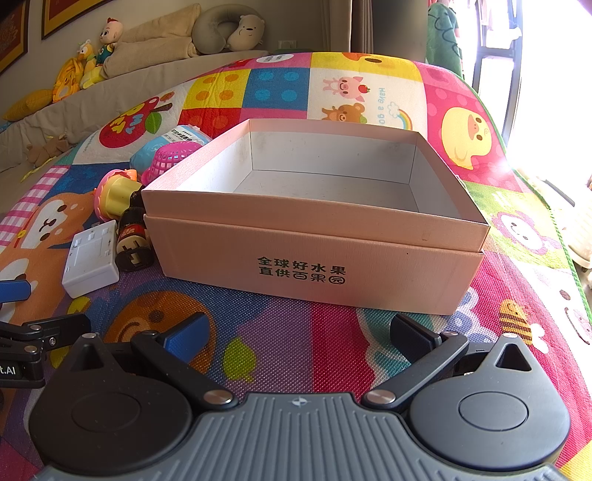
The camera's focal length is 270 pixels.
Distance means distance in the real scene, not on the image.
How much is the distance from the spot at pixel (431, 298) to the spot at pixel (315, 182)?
19.5 centimetres
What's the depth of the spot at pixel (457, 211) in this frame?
14.9 centimetres
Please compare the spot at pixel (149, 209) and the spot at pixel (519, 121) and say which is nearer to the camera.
the spot at pixel (149, 209)
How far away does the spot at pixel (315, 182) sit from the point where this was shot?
30.4 centimetres
